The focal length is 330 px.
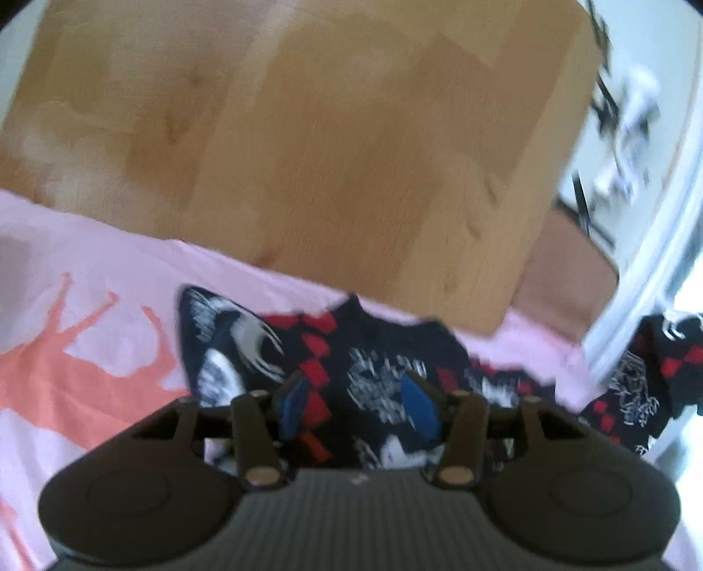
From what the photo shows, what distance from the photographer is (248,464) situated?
0.062 m

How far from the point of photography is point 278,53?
244mm

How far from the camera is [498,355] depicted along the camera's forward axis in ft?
1.382

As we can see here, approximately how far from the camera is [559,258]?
44.6cm

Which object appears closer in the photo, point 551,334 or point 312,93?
point 312,93

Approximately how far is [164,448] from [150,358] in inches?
5.42

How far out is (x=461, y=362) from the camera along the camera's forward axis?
31.0 cm

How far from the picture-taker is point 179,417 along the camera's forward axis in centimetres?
8.1

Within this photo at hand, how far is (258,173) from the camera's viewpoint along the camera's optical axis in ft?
0.998

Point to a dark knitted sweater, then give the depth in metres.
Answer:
[378,374], 0.239 metres

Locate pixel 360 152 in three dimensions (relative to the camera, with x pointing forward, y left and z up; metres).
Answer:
(0.315, -0.001, 0.155)

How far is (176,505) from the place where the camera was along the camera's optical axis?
0.147 ft

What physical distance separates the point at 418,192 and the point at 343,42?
7.32 inches

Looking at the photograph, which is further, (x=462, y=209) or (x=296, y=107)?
(x=462, y=209)

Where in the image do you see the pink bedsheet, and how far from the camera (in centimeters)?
[88,281], 19.0 centimeters

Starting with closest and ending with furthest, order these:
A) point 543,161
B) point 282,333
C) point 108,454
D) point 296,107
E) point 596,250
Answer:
point 108,454
point 282,333
point 296,107
point 543,161
point 596,250

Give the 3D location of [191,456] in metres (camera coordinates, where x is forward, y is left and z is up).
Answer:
(0.060, 0.037, -0.034)

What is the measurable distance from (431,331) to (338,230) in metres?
0.150

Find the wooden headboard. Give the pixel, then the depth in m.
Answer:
(308,145), 0.301 m

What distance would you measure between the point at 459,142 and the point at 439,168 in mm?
40
